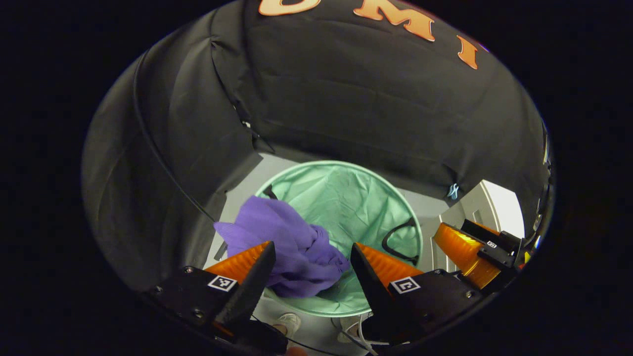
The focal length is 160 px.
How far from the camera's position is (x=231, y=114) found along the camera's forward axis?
0.67 meters

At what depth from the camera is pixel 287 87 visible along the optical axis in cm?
57.2

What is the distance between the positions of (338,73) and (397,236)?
0.66 meters

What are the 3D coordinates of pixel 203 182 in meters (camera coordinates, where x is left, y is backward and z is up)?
(0.549, -0.633, -0.016)

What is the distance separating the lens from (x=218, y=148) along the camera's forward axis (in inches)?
26.56

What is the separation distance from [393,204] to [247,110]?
0.80 metres

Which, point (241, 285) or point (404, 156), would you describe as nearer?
point (241, 285)

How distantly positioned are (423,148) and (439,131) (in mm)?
145

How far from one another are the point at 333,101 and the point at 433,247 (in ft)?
2.57

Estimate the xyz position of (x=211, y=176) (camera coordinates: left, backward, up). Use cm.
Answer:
(52.3, -67.4, 1.8)

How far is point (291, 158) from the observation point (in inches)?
35.48

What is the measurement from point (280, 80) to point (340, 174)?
0.54 metres

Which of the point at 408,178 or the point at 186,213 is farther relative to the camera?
the point at 408,178

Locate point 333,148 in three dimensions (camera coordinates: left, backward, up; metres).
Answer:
(-0.094, -0.799, 0.184)

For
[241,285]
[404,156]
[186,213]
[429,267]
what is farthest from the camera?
[404,156]

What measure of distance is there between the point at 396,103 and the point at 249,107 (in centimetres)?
69.1

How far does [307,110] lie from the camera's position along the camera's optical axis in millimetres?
652

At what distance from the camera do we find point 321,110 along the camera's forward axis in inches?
25.19

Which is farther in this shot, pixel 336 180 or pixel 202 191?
pixel 202 191

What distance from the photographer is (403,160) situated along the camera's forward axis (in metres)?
0.76

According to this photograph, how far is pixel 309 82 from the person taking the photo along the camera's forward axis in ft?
1.77

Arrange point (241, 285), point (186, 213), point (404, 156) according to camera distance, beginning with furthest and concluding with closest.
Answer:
point (404, 156)
point (186, 213)
point (241, 285)

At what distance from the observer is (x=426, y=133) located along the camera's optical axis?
0.60 metres
